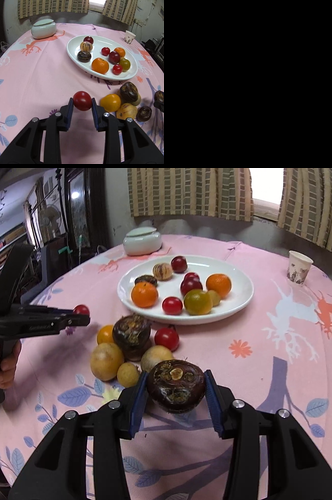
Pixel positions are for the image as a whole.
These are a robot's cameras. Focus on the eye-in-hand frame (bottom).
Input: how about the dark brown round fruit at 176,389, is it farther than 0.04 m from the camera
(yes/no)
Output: Yes.
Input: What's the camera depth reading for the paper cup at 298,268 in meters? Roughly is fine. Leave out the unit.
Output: 0.26
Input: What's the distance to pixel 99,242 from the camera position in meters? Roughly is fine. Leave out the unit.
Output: 1.24
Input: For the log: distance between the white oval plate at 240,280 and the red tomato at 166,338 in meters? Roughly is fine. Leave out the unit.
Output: 0.21
